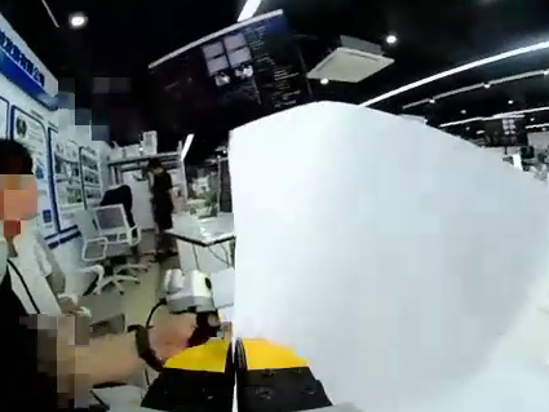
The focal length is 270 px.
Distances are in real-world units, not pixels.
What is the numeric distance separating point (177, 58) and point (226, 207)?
2.059 feet

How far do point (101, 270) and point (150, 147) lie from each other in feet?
11.493

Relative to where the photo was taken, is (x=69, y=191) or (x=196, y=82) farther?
(x=69, y=191)

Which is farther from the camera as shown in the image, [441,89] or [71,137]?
[441,89]

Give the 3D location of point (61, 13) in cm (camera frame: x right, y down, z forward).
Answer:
(-178.1, -178.2, 137.6)

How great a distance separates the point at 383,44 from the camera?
2.938 metres

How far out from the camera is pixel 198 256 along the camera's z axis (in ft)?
5.985

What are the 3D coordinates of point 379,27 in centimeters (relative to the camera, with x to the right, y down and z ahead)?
(137.4, -218.0, 265.5)

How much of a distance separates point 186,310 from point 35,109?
247.8 centimetres

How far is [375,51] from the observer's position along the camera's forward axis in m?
2.876

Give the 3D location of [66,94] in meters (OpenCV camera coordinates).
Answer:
(-2.383, -1.372, 2.313)

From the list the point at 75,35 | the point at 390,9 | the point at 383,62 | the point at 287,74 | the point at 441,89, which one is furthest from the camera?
the point at 441,89

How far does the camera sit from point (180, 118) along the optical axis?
3.228 ft

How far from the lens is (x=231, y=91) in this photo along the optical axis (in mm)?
887

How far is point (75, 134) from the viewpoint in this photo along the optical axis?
268.4cm

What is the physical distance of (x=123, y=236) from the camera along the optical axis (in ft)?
9.863

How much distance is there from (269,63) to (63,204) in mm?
2573

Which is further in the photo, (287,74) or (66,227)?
(66,227)

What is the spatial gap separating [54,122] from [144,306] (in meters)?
2.136

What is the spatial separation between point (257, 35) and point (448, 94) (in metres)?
5.832

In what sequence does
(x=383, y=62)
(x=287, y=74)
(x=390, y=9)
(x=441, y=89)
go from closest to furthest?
(x=287, y=74) → (x=390, y=9) → (x=383, y=62) → (x=441, y=89)

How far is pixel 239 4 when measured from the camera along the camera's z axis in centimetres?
214.0

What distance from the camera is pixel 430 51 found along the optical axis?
304.0 cm
